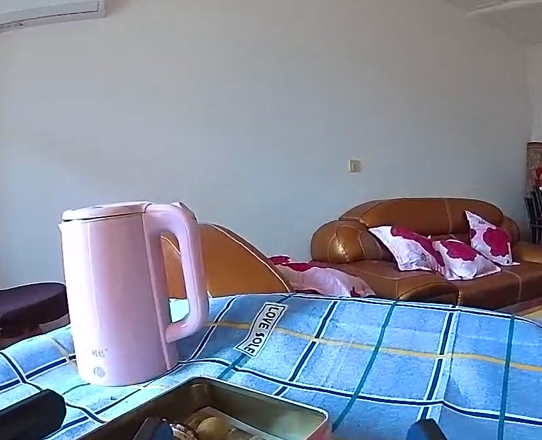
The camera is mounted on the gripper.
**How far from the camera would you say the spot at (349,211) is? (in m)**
2.89

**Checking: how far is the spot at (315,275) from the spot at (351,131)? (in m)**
1.64

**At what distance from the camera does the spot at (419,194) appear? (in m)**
3.18

